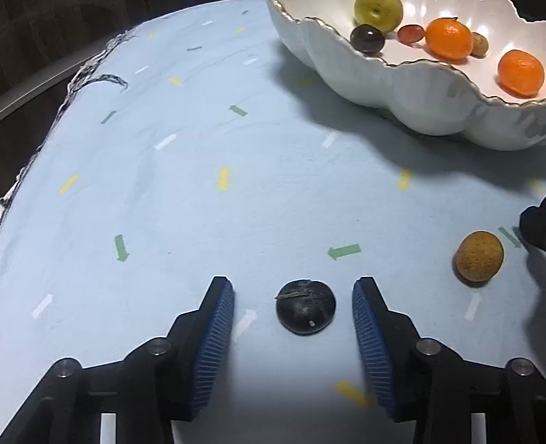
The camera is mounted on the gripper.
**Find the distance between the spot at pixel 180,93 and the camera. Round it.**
0.22 metres

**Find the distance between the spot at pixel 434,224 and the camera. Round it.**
0.14 metres

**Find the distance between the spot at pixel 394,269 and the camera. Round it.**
0.13 metres

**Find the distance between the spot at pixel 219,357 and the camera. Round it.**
0.10 metres

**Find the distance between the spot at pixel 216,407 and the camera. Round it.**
0.10 metres

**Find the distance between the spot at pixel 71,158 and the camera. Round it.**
0.18 metres

